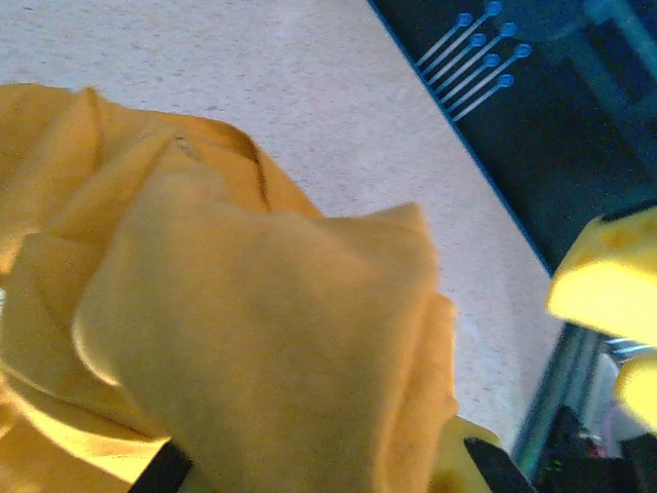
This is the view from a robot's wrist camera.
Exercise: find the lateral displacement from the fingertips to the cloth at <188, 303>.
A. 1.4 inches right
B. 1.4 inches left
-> B. 1.4 inches left
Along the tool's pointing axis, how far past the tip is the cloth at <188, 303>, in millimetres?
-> 10 millimetres.
